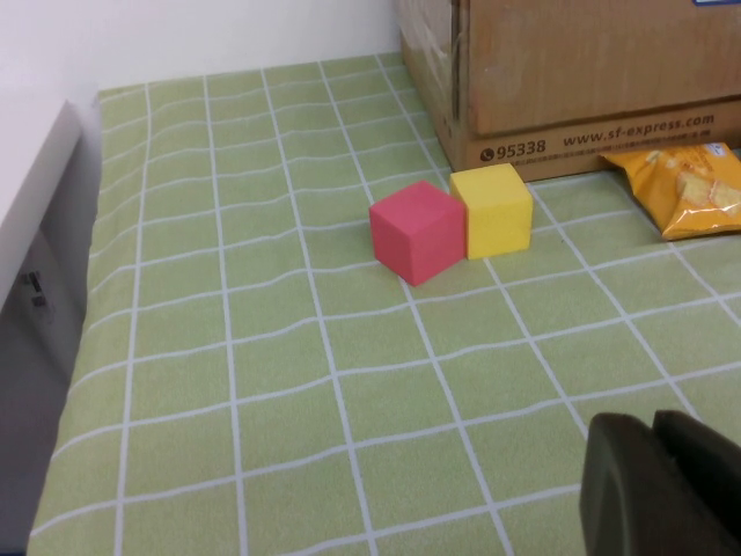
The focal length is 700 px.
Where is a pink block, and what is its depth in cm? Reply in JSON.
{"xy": [418, 225], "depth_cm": 37.2}
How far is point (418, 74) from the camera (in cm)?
55.0
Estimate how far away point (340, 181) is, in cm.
48.6
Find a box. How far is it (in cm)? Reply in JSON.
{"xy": [538, 86], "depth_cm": 40.7}
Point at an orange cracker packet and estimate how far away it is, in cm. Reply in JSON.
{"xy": [688, 185], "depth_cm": 40.0}
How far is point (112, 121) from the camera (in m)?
0.591
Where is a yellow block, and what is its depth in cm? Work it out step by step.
Pixel: (492, 191)
Edges: (486, 166), (503, 253)
Size in the image = √((503 - 486)² + (253 - 166)²) = 89 px
Physical size ≈ 5.1 cm
Distance = focal length · physical size / size in the image = 700 · 5.1 / 89 = 40.1 cm
